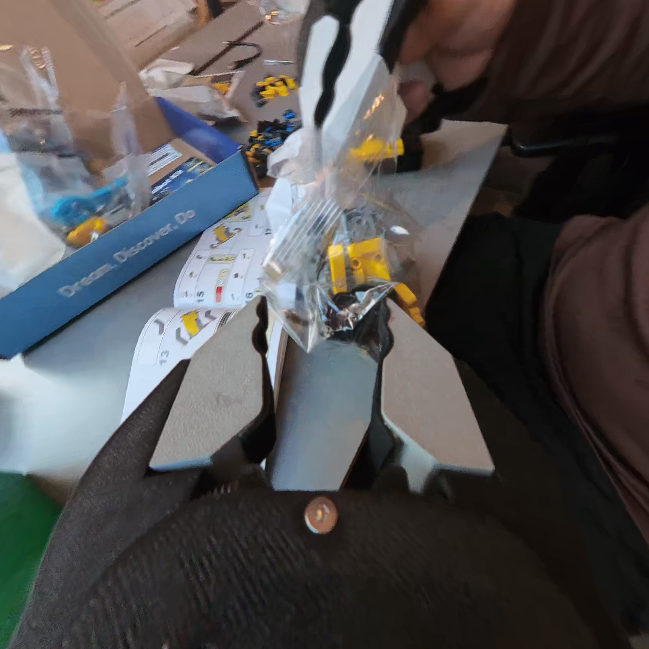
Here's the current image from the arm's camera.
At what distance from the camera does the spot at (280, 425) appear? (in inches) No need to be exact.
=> around 8in
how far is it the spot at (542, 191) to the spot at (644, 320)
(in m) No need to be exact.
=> around 0.81m
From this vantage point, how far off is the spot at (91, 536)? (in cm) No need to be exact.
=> around 5cm
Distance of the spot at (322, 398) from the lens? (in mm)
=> around 217mm
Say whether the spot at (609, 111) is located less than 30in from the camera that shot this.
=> yes
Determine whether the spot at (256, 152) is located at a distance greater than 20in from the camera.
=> no
